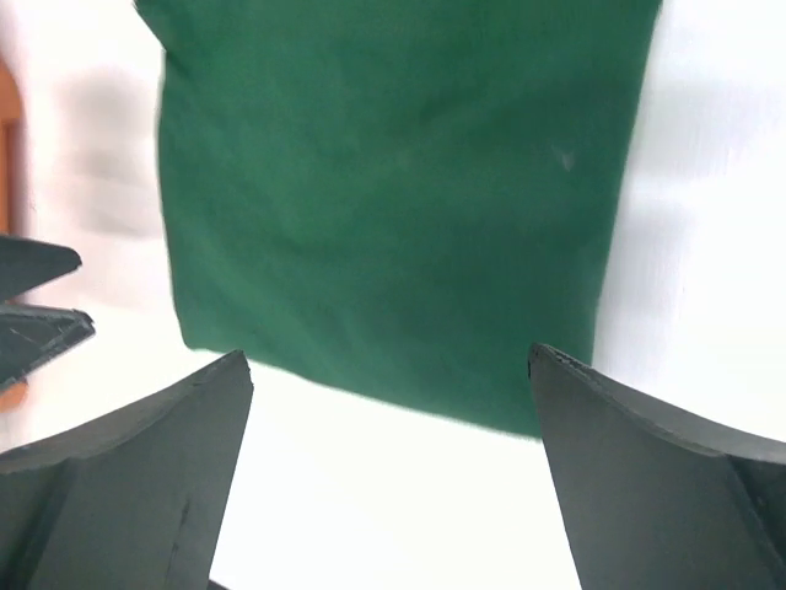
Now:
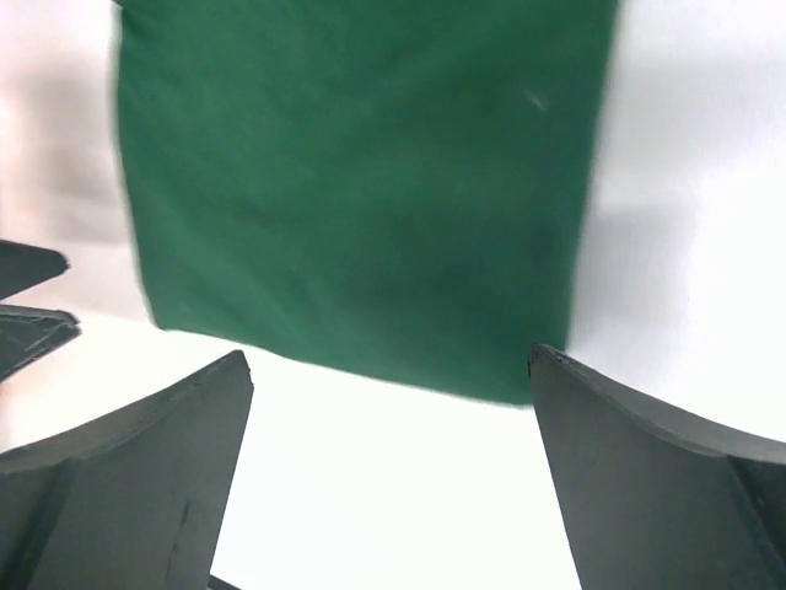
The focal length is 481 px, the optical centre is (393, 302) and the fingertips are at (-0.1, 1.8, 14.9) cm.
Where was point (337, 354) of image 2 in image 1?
[361, 379]
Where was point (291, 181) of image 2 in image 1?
[325, 214]
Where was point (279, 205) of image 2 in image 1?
[312, 236]
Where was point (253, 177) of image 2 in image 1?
[289, 208]
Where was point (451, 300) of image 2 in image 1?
[473, 331]
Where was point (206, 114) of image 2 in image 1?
[247, 149]
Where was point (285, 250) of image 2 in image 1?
[316, 278]
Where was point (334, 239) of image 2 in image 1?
[363, 270]
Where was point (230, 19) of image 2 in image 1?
[274, 64]
